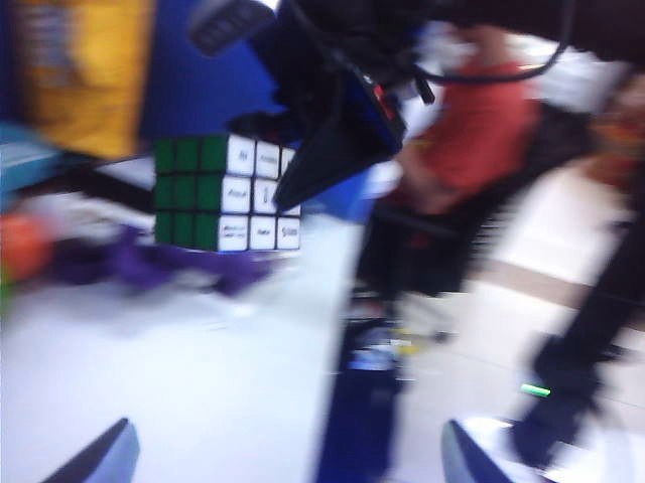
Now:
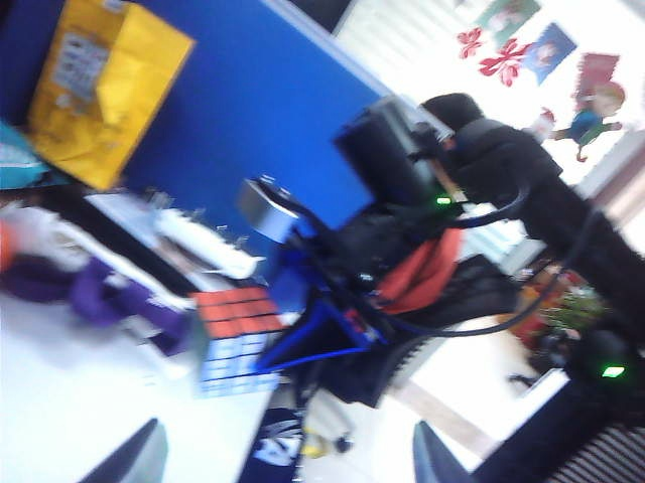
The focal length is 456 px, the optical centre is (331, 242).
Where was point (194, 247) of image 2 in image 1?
hidden
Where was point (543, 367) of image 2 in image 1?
[640, 208]
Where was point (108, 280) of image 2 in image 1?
[140, 241]
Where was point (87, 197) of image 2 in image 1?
[98, 168]
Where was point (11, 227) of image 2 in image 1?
[34, 219]
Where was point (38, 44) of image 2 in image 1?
[0, 31]
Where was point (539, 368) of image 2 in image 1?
[636, 210]
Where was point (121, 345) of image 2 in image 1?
[179, 301]
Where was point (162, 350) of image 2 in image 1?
[227, 294]
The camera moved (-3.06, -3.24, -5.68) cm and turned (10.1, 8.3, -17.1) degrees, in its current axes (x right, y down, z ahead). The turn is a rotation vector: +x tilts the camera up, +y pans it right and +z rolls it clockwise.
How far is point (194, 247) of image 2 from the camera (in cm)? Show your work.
Match in image 1: hidden, so can't triangulate
Estimated depth ~ 73.9 cm
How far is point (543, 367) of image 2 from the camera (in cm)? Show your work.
Match in image 1: (640, 208)
Lens distortion: small
Corrected for the turn = (640, 208) rotated by (-10.1, -8.3, 17.1) degrees = (542, 365)
Shift in y = 365 - 367 = -2 px, too small to triangulate
Estimated depth ~ 350.5 cm
